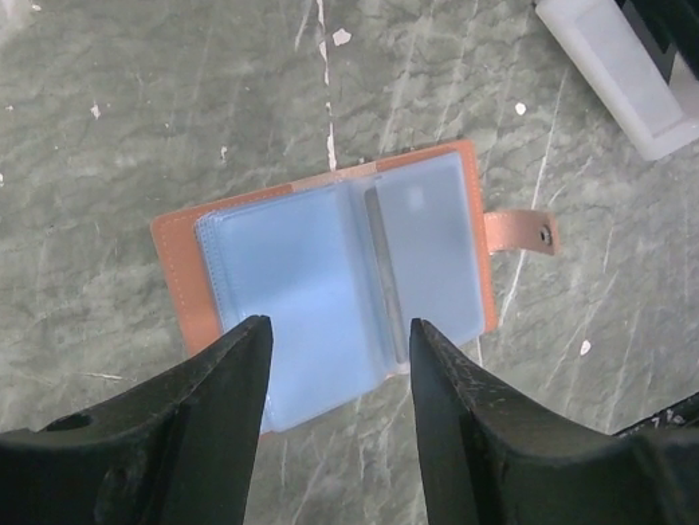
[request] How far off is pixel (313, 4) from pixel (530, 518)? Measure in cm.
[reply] 21.7 cm.
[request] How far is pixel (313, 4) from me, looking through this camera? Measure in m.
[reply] 0.221 m.
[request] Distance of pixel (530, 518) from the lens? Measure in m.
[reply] 0.054 m.
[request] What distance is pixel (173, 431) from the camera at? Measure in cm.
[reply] 7.4 cm.
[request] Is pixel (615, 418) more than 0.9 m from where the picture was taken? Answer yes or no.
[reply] No.
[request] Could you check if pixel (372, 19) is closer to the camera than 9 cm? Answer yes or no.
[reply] No.
